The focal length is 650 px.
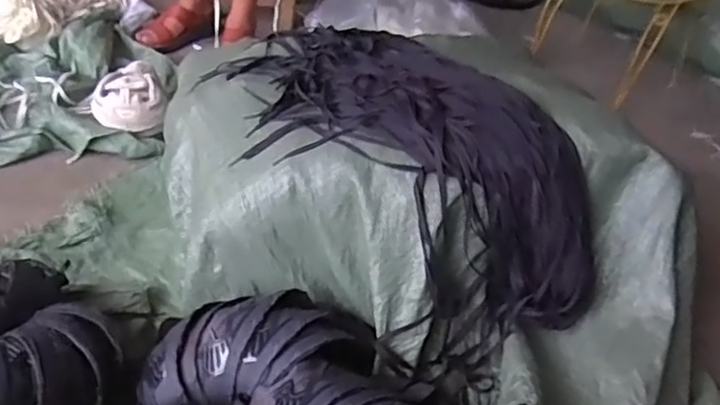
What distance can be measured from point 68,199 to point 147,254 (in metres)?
0.21

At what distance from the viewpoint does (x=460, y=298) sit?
952mm

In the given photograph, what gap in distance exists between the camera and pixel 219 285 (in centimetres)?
95.4

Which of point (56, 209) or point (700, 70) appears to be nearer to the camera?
point (56, 209)

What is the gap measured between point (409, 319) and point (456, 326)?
0.378 ft

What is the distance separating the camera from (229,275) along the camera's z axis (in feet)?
3.11

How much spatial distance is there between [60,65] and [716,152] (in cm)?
188.6

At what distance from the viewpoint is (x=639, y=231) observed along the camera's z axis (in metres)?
1.02

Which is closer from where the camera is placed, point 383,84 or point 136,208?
point 383,84

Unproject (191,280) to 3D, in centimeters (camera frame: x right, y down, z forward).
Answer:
(-24.4, 11.3, 94.3)

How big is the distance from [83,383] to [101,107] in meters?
0.71

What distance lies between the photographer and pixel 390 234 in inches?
34.72

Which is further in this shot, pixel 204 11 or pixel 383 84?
pixel 204 11

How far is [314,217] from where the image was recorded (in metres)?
0.90

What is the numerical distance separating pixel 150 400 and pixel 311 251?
0.29 m

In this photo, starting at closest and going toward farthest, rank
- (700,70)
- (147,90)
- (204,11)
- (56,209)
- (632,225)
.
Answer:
1. (632,225)
2. (56,209)
3. (147,90)
4. (204,11)
5. (700,70)

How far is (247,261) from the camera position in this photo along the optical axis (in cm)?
93.3

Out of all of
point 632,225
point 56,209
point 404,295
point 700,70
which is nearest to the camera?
point 404,295

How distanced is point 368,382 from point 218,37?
1.22 m

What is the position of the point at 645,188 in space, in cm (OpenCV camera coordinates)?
(45.0, -2.2, 102.3)

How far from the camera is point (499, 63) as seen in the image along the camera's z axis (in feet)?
4.00

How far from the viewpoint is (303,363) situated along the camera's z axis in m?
0.78

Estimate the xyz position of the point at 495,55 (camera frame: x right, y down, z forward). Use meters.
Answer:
(0.259, -0.281, 1.238)
